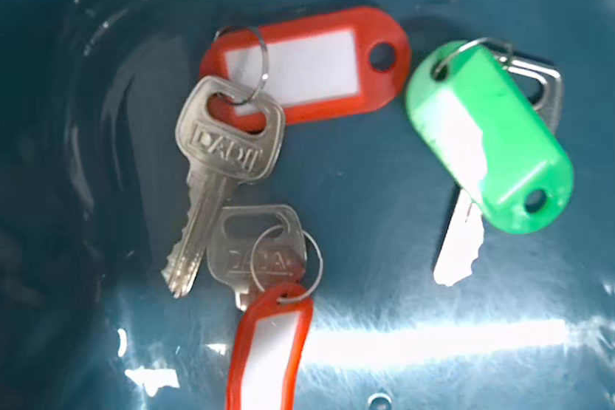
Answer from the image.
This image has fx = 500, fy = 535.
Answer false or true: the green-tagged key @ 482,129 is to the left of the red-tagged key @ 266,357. false
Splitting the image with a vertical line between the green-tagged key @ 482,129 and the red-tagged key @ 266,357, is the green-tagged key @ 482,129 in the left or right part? right
